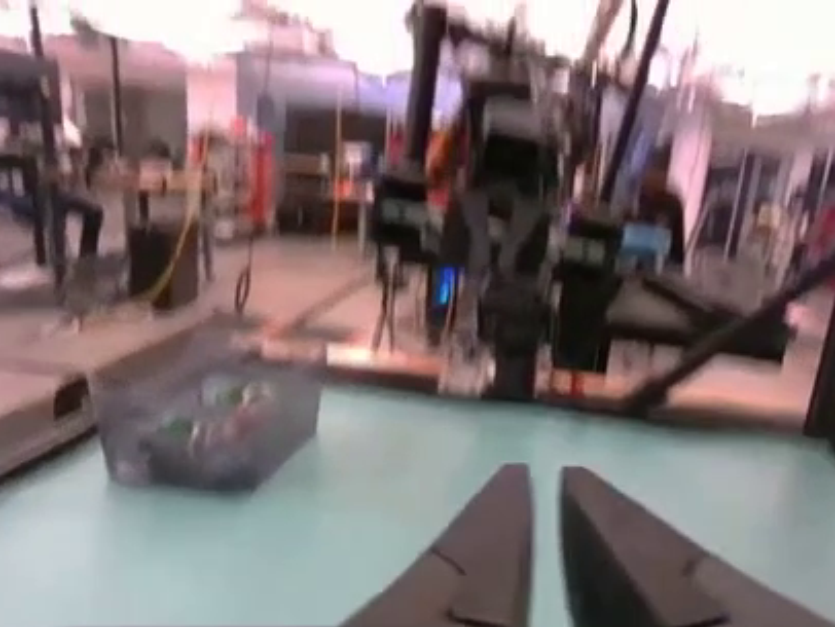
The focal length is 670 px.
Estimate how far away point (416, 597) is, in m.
0.064
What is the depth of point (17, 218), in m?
4.473
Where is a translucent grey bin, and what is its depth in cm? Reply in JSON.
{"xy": [204, 422], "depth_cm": 54.4}
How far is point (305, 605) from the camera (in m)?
0.438
